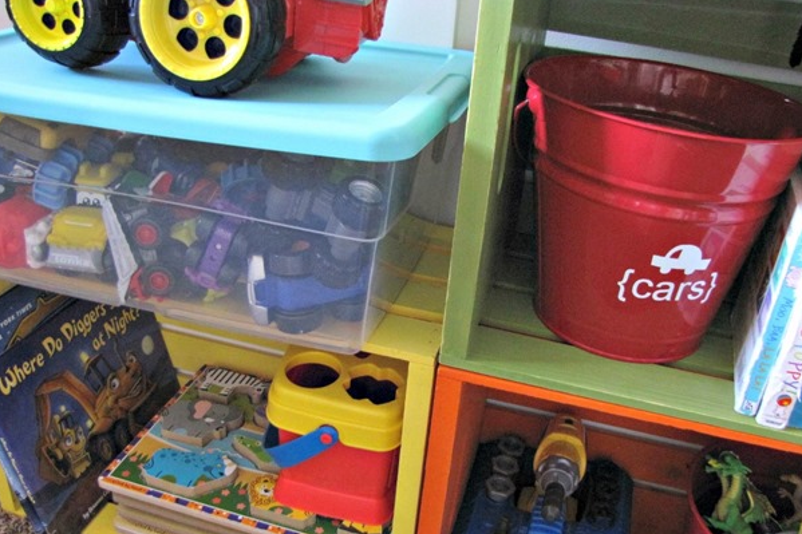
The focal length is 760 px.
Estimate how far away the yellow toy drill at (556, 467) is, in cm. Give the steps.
Edge pixels: (559, 414), (559, 517)
Real size ~ 12.9 cm
Size in the image = 517 - 414 = 103 px
Depth = focal length * real size / size in the image = 760 * 12.9 / 103 = 95.2 cm
